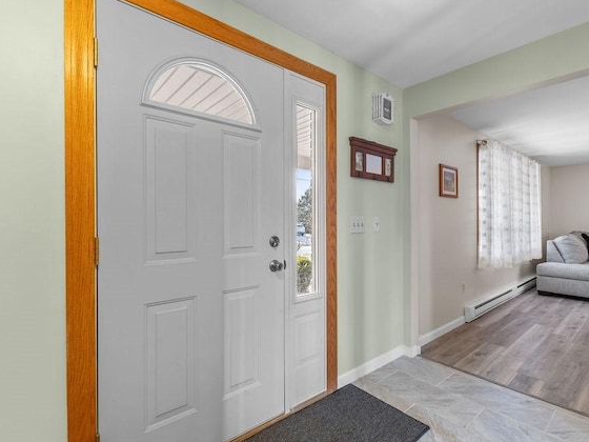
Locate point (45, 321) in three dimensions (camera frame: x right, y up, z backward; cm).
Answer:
(-94, -38, -119)

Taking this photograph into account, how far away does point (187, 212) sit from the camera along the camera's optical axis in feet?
4.95

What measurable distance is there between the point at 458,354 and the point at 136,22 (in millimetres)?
3263

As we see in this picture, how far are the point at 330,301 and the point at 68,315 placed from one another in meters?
1.45

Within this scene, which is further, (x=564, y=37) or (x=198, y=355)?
(x=564, y=37)

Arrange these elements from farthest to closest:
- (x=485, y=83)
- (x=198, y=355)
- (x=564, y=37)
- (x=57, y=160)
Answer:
(x=485, y=83) > (x=564, y=37) > (x=198, y=355) > (x=57, y=160)

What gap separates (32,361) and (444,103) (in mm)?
2882

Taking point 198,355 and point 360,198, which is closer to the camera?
point 198,355

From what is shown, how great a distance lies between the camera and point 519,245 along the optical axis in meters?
4.48

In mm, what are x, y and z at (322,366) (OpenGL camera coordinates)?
(192, -988, -2075)

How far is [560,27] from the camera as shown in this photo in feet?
5.91

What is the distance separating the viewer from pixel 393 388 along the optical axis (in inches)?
84.7

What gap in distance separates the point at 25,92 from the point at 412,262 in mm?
2633

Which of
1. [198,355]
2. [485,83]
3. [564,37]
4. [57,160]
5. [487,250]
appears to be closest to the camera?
[57,160]

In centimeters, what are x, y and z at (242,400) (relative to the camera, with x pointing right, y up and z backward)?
(-28, -98, -169)

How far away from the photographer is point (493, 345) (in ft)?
9.37

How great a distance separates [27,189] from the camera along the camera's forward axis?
3.83 ft

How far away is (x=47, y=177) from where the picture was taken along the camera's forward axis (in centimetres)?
120

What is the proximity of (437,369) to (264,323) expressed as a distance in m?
1.57

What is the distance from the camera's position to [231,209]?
1655 millimetres

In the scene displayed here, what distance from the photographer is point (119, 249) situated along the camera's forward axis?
134cm

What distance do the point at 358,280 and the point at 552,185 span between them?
6.22 meters

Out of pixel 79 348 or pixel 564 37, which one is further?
pixel 564 37
